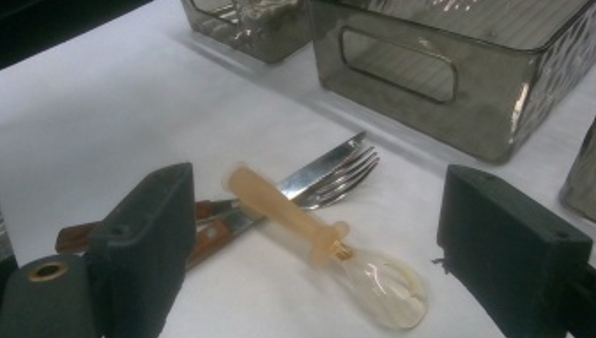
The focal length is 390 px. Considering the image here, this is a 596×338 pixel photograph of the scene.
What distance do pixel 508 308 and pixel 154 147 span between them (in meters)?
0.266

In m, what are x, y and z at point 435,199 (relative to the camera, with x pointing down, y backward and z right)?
(0.017, -0.220, 0.078)

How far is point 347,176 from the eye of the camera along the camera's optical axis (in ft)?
0.777

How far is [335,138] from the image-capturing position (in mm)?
267

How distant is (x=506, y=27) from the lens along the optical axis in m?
0.322

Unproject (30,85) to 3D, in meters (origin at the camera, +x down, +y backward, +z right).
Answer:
(-0.089, -0.395, -0.286)

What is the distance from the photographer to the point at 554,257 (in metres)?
0.068

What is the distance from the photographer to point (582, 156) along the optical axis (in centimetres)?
18.0

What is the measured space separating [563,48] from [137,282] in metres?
0.221

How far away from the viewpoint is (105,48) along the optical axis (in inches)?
16.87

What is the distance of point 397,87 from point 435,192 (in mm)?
70

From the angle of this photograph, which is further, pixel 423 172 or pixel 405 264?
pixel 423 172

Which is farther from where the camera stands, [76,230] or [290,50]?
[290,50]

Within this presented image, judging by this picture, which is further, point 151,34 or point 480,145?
point 151,34

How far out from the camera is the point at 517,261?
0.248 ft

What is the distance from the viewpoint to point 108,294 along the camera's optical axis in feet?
0.211

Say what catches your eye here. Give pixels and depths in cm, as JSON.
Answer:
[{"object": "small plastic spoon", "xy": [324, 243], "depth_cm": 19.2}]

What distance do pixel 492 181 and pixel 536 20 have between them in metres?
0.305
